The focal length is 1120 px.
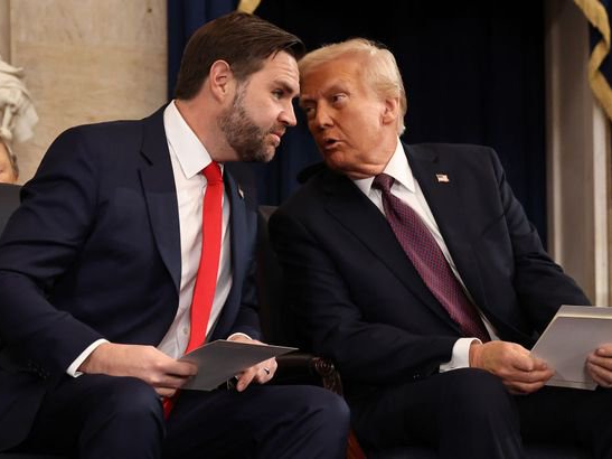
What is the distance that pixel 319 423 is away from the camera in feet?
7.40

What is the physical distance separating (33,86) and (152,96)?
19.6 inches

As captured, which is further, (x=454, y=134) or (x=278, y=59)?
(x=454, y=134)

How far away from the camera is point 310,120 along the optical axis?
315 cm

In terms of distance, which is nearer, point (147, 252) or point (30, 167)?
point (147, 252)

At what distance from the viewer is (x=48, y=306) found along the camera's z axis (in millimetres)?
2216

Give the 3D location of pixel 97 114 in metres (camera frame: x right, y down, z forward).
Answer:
(-0.87, -0.48, 4.69)

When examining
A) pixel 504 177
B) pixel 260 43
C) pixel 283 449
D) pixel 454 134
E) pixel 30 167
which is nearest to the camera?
pixel 283 449

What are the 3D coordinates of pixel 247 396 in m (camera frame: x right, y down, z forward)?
(-0.12, 0.36, 2.37)

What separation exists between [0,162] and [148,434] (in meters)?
2.10

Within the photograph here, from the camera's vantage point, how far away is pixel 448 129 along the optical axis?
19.0 ft

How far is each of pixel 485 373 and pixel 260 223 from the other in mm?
989

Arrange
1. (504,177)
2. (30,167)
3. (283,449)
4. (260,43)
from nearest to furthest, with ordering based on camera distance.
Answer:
(283,449)
(260,43)
(504,177)
(30,167)

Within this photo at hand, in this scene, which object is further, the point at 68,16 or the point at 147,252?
the point at 68,16

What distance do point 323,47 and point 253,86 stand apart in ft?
1.99

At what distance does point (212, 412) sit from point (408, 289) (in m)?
0.73

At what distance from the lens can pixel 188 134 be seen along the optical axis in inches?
103

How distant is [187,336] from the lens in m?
2.52

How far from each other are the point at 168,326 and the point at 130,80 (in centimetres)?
249

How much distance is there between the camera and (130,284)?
2.42 m

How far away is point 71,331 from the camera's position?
2.19 m

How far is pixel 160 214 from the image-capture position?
2.45 meters

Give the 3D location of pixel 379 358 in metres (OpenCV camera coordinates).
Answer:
(0.18, 0.31, 2.70)
